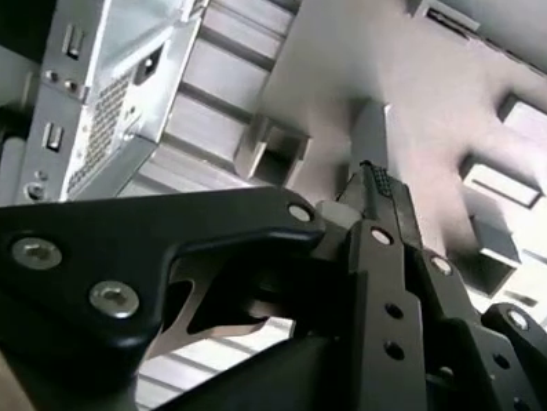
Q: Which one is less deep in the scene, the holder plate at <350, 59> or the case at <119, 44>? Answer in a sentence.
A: That would be the case.
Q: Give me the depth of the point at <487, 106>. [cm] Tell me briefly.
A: Roughly 34.2 centimeters from the viewpoint.
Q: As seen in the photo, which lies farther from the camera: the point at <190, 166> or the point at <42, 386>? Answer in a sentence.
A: The point at <190, 166> is deeper.
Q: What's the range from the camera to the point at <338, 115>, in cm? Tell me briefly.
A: Approximately 36.2 centimeters.
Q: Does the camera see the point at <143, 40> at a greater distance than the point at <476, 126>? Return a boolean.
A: false
